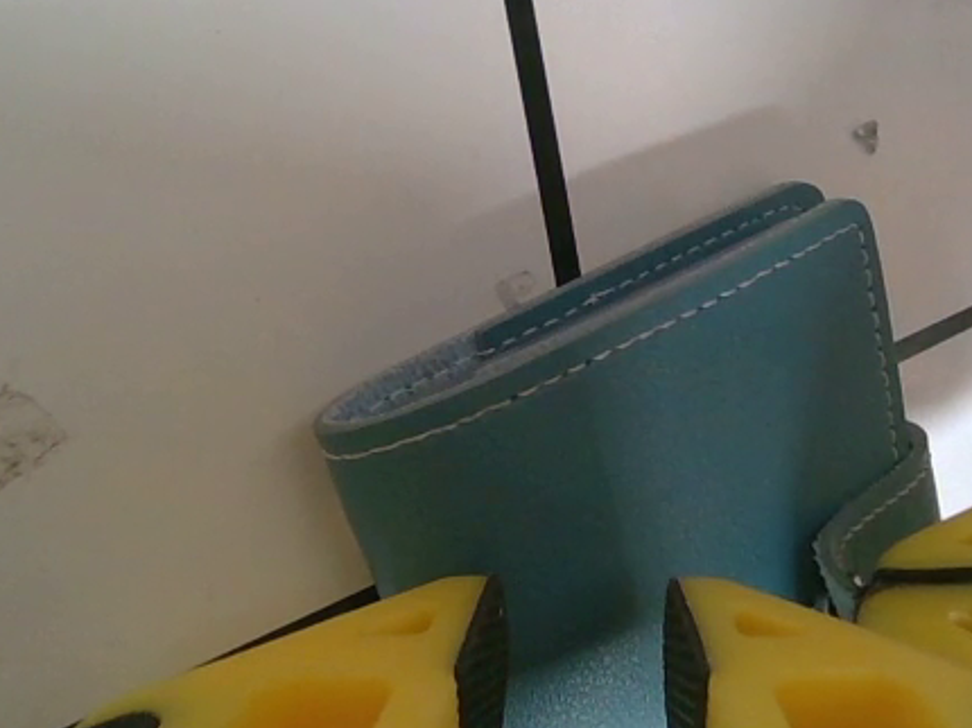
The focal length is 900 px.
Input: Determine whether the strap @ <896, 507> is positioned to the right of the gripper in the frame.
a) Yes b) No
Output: a
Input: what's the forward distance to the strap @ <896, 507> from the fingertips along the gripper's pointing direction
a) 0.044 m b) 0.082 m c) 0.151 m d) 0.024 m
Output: d
